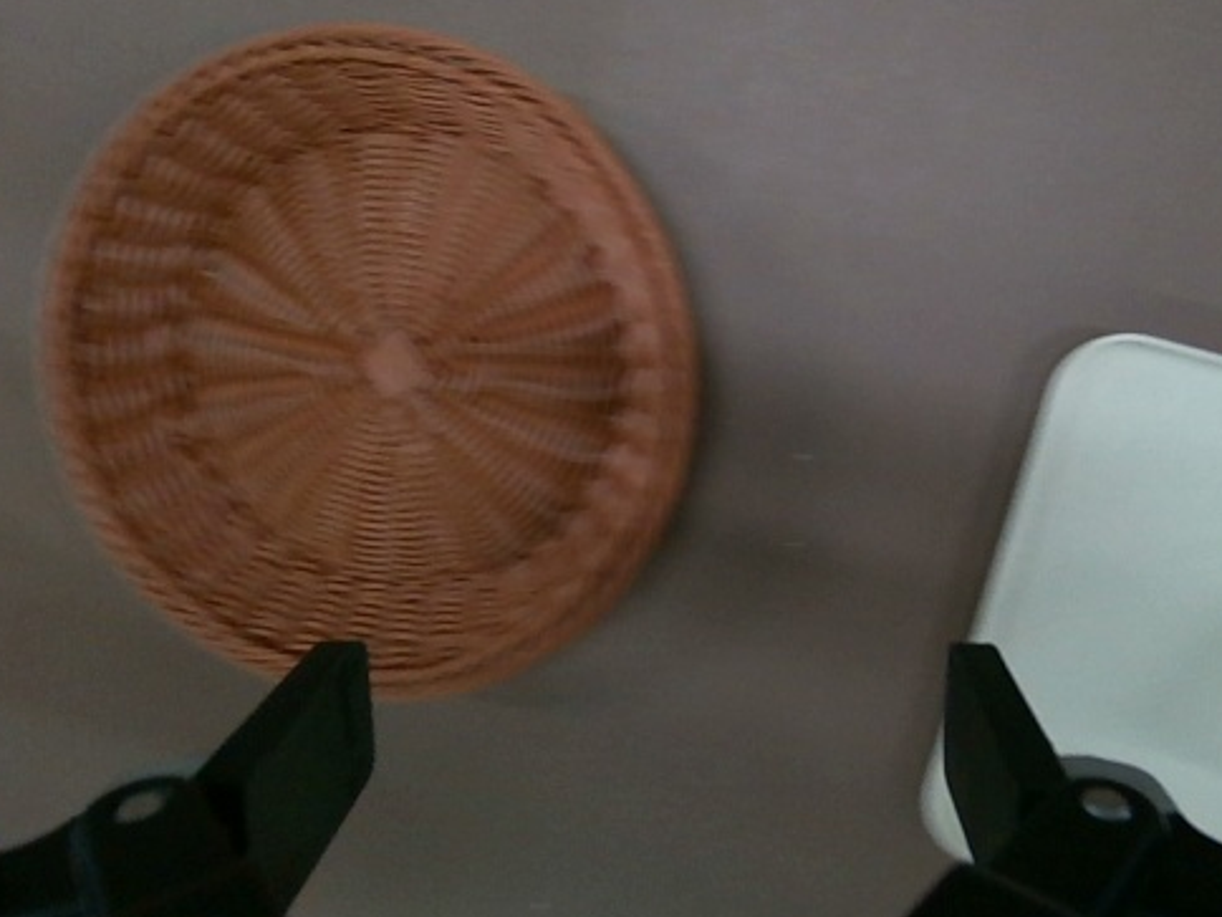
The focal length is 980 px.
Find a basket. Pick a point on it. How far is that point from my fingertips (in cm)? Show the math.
Where the fingertips would meet: pixel (666, 655), depth ~ 16.3 cm
Basket: pixel (369, 329), depth ~ 46.1 cm
Ahead = object depth - fingertip depth = 46.1 - 16.3 = 29.8 cm
Right of the fingertips ~ -16.2 cm
Down from the fingertips ~ -5.8 cm
Distance = sqrt(ahead**2 + right**2 + down**2) = sqrt(29.8**2 + (-16.2)**2 + (-5.8)**2) = 34.4 cm
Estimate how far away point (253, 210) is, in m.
0.462
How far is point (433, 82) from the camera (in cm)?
41.3
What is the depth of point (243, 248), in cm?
46.5
